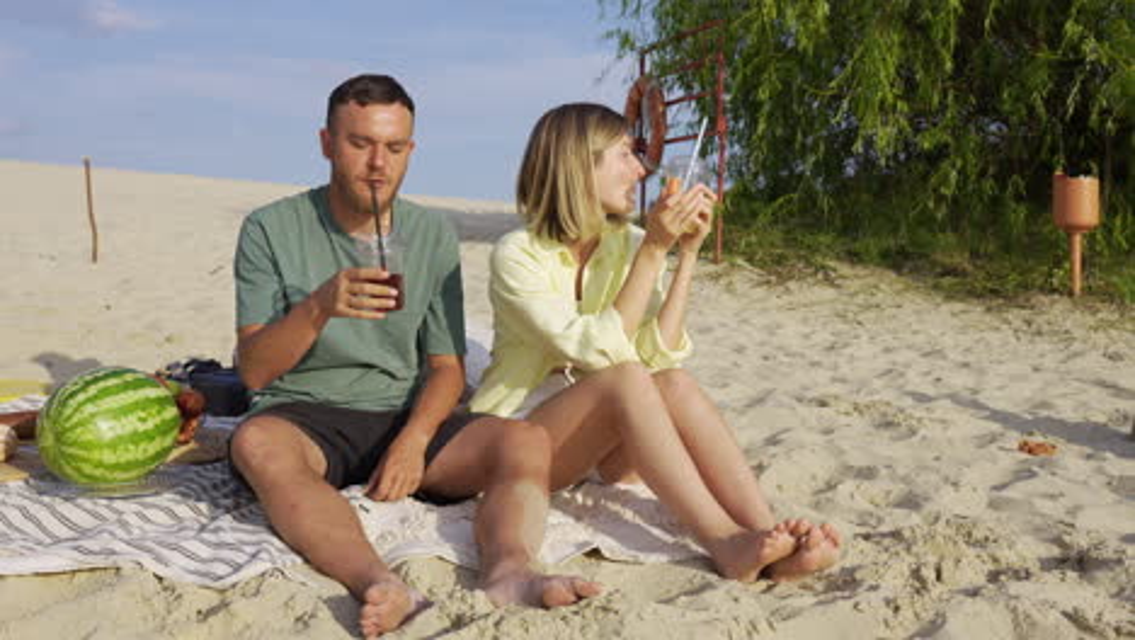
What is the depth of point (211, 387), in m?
3.930
